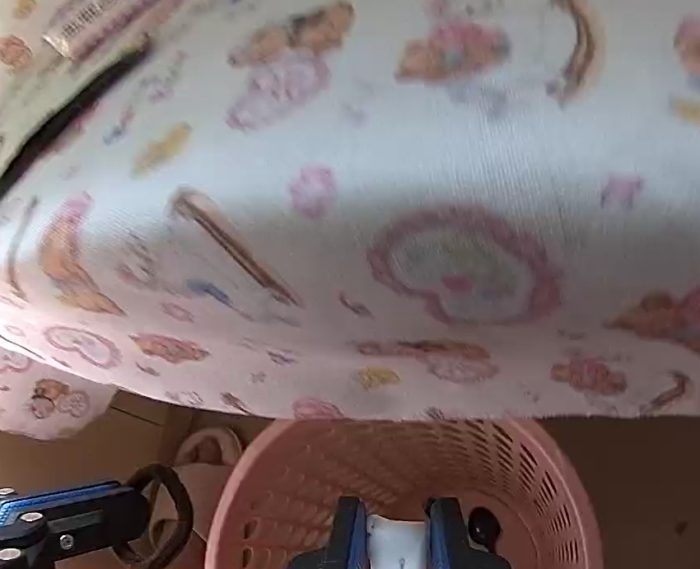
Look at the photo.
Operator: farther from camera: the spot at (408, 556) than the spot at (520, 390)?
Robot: nope
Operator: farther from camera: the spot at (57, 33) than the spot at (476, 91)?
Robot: yep
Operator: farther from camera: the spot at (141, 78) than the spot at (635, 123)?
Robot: yep
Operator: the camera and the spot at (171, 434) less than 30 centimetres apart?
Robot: nope
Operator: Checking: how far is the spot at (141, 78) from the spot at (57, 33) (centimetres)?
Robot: 10.3 centimetres
